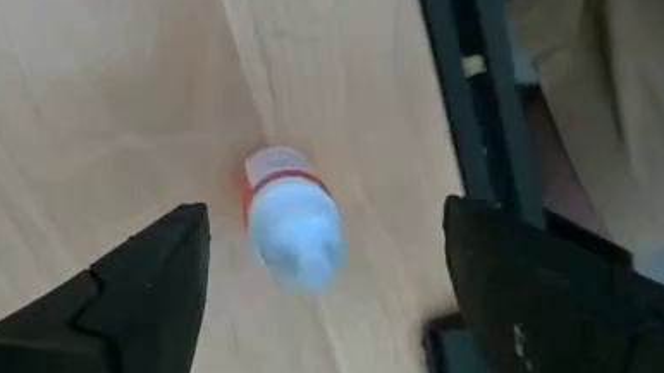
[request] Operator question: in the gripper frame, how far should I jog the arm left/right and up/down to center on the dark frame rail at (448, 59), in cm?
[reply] To line the gripper up with the dark frame rail at (448, 59) in its own frame, it should move 3.2 cm to the right and 2.2 cm up.
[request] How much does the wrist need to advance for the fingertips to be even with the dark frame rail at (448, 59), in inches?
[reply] The dark frame rail at (448, 59) is 1.4 in ahead.
